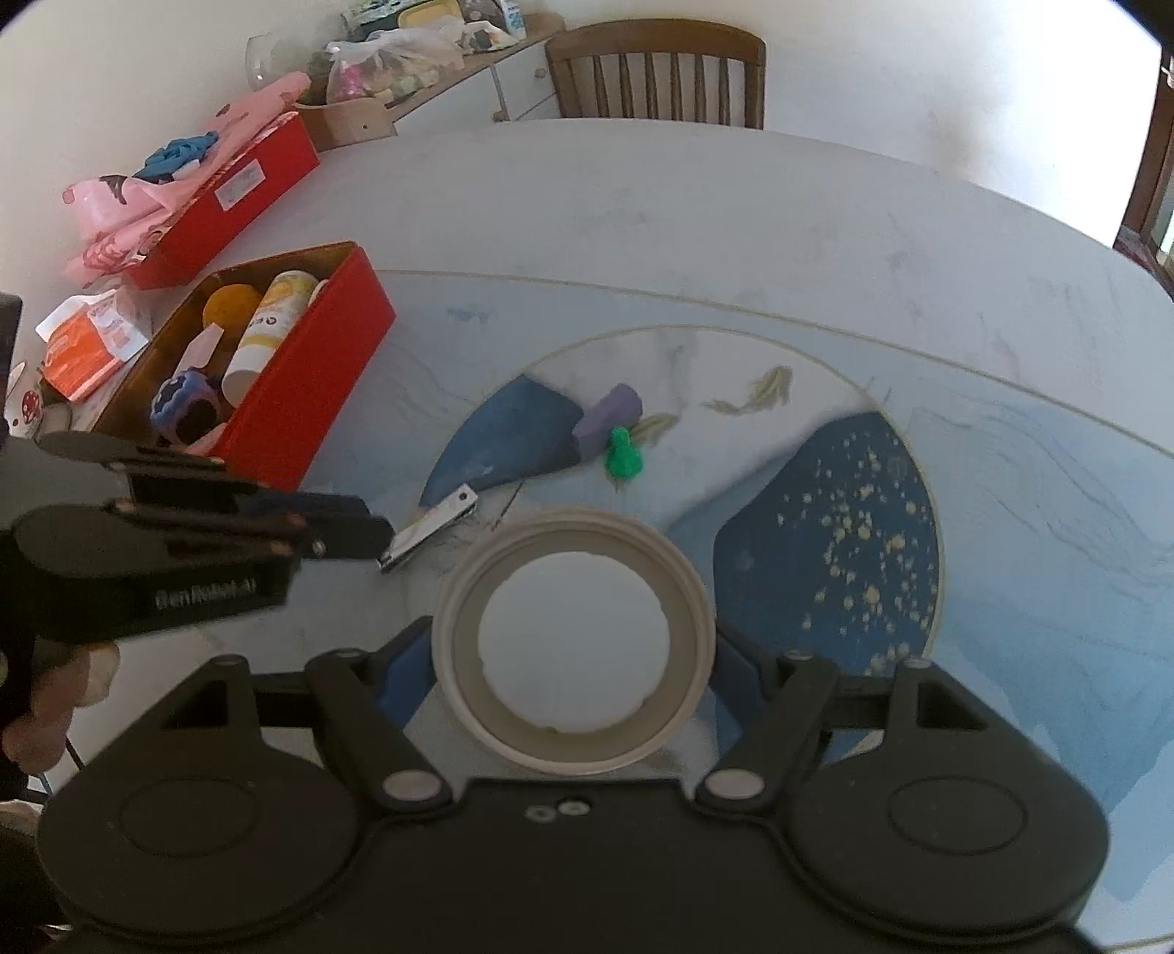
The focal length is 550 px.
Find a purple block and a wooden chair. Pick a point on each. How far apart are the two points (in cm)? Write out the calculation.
Purple block: at (611, 418), depth ≈ 24.6 cm
Wooden chair: at (660, 38), depth ≈ 77.6 cm
Offset across the image ≈ 87.8 cm
Depth offset = 77.6 - 24.6 = 53.0 cm
Straight-line distance = √(offset across the image² + depth offset²) = √(87.8² + 53.0²) = 102.6 cm
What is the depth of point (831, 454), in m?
0.237
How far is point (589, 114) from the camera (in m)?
0.979
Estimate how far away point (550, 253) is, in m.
0.359
